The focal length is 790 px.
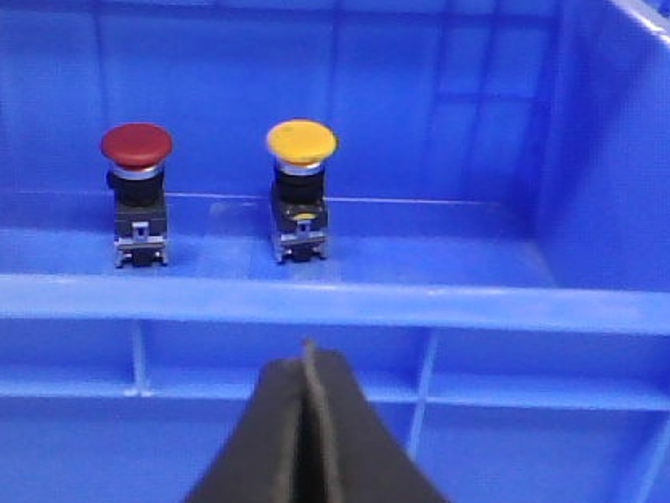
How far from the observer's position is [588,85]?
1.400ft

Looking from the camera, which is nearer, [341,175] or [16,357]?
[16,357]

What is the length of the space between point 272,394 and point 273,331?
8.7 centimetres

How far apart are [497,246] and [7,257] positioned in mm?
294

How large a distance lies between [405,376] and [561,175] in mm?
299

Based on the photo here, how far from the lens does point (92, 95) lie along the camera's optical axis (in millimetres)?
468

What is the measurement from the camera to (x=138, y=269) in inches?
17.96

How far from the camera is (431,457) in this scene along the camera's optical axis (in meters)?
0.214

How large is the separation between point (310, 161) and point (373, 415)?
337 millimetres

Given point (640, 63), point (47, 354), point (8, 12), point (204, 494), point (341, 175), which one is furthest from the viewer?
point (341, 175)

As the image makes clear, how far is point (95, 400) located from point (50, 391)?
0.50 inches

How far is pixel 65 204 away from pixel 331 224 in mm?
171

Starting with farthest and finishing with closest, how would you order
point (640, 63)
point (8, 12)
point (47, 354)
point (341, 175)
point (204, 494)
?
1. point (341, 175)
2. point (8, 12)
3. point (640, 63)
4. point (47, 354)
5. point (204, 494)

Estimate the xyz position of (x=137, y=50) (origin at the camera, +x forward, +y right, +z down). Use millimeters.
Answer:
(454, -116, -118)

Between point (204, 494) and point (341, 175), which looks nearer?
point (204, 494)

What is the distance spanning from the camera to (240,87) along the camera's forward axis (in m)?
0.473

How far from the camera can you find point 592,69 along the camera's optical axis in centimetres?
42.2

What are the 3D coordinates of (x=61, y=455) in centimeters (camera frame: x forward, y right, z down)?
(20.8, -7.1, 5.3)

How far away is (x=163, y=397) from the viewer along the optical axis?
7.57 inches

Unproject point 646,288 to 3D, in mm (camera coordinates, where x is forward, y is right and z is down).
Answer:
(366, 139, 16)

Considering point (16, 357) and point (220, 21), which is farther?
point (220, 21)

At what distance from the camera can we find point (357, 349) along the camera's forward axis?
0.630 feet

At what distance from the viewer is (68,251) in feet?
1.520
